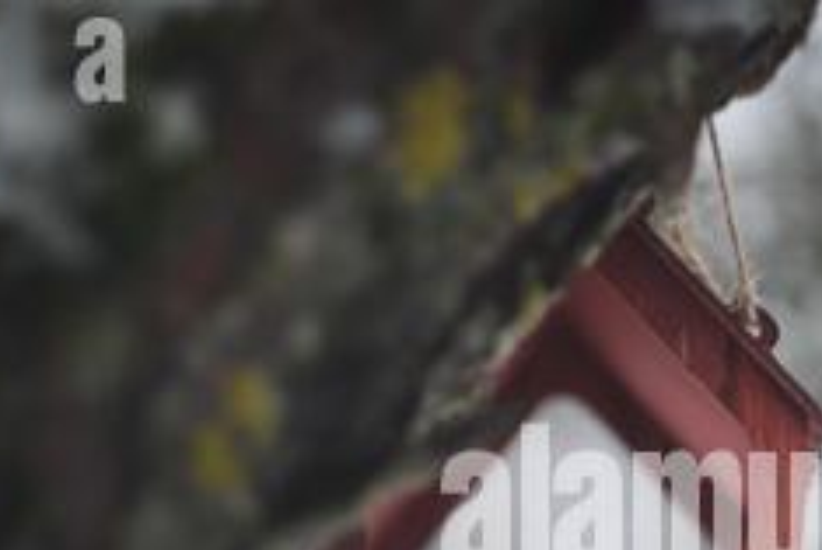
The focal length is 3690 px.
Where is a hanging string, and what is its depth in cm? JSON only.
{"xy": [732, 232], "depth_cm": 129.2}
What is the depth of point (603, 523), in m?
1.339
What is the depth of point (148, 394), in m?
0.909
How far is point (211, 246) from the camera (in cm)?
91.7
